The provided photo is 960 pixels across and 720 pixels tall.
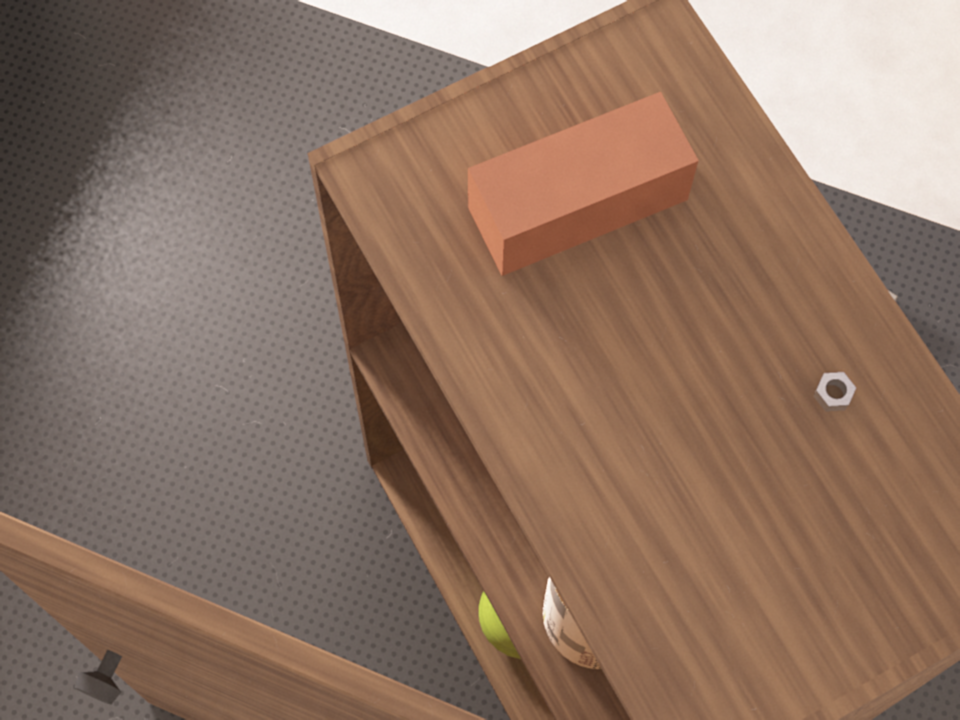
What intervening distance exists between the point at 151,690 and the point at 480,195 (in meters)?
0.518

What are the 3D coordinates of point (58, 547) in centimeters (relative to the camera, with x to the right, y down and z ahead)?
(-19.2, 8.5, 76.3)

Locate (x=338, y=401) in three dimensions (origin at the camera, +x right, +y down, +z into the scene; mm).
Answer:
(-113, 33, 1336)

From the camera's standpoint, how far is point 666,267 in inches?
32.04

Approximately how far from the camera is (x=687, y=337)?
801 mm

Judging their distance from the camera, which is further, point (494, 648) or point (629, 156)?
point (494, 648)

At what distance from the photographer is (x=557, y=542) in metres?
0.765

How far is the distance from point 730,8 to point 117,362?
1202mm

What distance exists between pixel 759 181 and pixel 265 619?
23.93 inches

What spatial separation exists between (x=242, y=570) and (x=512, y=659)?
0.716 ft

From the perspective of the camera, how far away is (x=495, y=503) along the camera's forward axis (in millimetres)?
1036

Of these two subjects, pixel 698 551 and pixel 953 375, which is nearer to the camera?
pixel 698 551

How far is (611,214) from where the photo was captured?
0.801m

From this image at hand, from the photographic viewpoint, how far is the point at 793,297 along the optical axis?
2.653ft

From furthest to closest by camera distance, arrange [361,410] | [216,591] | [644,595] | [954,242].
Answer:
[954,242] → [216,591] → [361,410] → [644,595]

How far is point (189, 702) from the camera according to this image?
1.104 metres

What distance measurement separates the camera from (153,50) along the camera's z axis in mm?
1448
